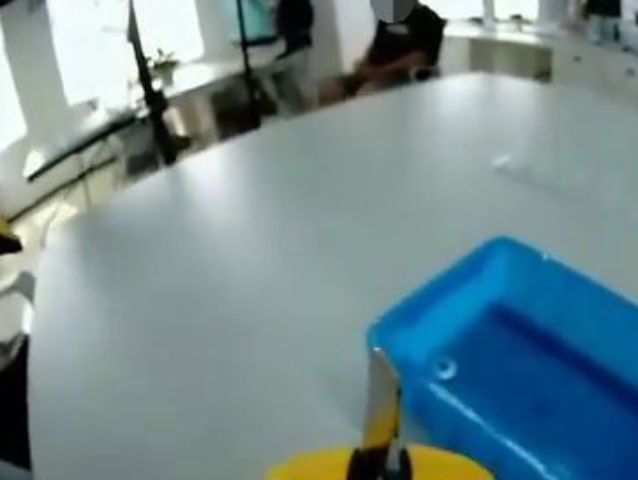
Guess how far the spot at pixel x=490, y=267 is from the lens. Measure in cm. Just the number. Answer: 22.7
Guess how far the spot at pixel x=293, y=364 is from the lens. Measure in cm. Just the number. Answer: 24.0
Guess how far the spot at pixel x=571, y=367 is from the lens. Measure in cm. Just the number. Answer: 18.3
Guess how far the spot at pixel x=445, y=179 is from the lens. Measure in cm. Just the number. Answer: 41.6
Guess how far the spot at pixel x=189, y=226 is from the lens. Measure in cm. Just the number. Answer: 43.3
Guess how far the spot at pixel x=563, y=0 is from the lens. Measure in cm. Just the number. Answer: 374.8
